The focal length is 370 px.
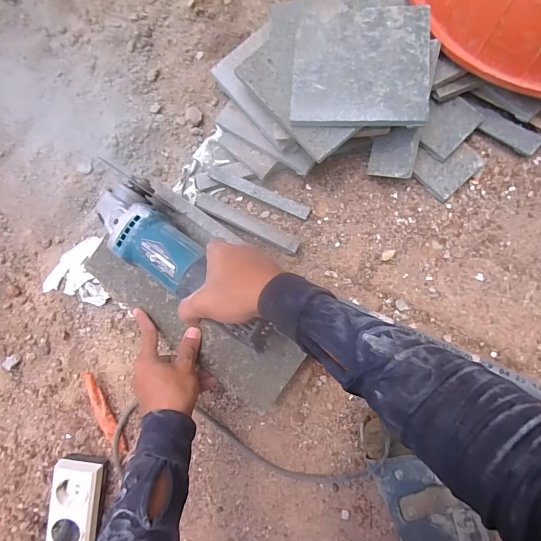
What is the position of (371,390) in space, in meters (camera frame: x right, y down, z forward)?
(0.070, 0.084, 0.257)

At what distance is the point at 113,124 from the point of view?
51.6 cm

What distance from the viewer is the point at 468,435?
215 millimetres

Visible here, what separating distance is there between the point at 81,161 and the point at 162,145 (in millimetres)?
120

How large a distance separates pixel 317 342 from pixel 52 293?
1.407 feet

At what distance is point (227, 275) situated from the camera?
319mm

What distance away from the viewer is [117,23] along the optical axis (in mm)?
535

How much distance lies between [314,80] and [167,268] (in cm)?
26.7

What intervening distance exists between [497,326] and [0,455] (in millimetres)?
705

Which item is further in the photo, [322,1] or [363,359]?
[322,1]

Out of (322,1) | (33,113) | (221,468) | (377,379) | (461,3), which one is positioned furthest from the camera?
(33,113)

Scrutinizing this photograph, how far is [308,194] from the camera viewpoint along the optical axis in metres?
0.518

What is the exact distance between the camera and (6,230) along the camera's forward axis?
0.548m

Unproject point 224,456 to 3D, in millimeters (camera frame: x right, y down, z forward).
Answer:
(-62, 250, 495)

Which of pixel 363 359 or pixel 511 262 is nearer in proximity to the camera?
pixel 363 359

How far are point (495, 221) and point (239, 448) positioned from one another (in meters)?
0.443

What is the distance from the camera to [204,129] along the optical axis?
52.5 cm

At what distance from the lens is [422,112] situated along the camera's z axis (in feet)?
1.295

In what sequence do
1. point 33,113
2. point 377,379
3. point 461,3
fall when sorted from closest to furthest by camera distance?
1. point 377,379
2. point 461,3
3. point 33,113

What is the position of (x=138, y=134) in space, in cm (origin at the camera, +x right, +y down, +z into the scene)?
(-18.4, -19.0, 51.5)

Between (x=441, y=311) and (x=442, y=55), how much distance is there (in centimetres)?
30.7

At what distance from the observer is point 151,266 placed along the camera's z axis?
14.91 inches

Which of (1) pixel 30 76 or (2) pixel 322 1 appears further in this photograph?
(1) pixel 30 76
